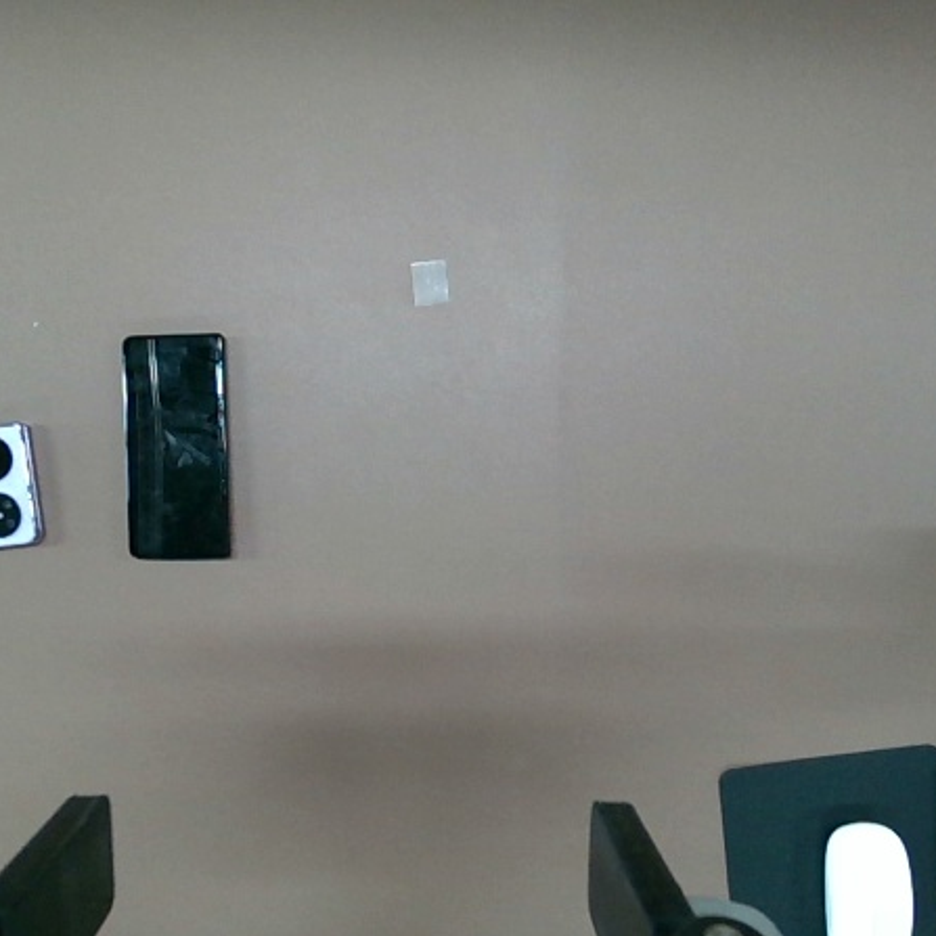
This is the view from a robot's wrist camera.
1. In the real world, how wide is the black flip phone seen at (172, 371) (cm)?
The black flip phone seen at (172, 371): about 7.1 centimeters.
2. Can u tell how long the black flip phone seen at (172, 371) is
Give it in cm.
I'd say 15.7 centimeters.
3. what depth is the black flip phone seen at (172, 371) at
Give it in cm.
Approximately 56.5 centimeters.
